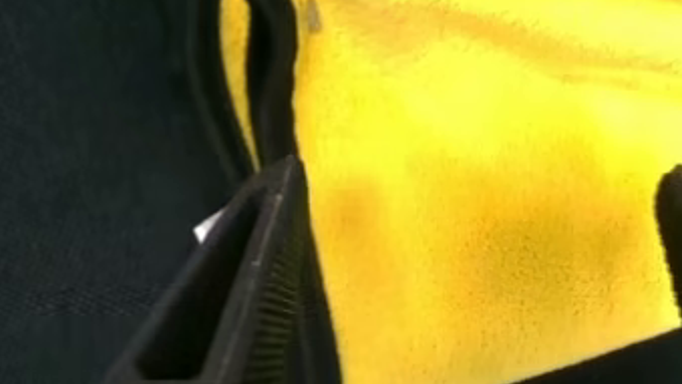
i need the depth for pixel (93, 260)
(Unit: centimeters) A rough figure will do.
Roughly 18 cm
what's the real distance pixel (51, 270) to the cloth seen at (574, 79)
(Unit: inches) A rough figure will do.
Roughly 6 in
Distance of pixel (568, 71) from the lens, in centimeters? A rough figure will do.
Roughly 17 cm
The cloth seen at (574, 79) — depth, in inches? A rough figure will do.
Roughly 7 in
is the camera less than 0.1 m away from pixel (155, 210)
No
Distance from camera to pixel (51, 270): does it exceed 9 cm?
Yes
